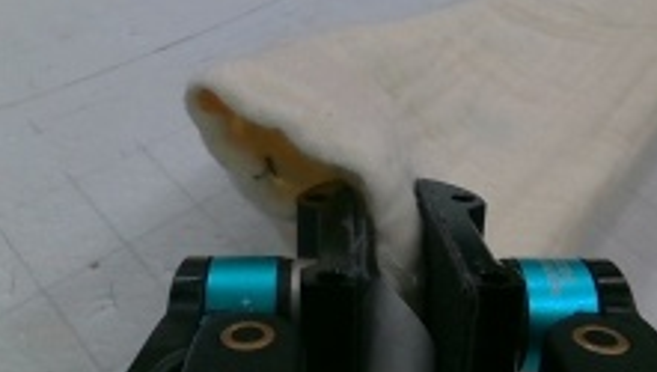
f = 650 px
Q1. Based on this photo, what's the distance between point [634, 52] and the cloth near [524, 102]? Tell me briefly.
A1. Looks like 5.5 cm.

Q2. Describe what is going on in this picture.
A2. A black two-fingered gripper with bright blue cylindrical parts is at the edge of a cream-coloured piece of fabric. Part of the fabric stands up between the fingers, and a fold opens on the left to show a yellowish inside with a small dark mark. The rest of the fabric spreads out behind the gripper over a pale surface with thin lines on it.

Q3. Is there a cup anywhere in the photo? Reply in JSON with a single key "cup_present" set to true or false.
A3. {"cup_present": false}

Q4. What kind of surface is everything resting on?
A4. It is a flat, light grey surface marked with thin dark lines.

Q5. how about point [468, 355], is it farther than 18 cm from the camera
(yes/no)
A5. no

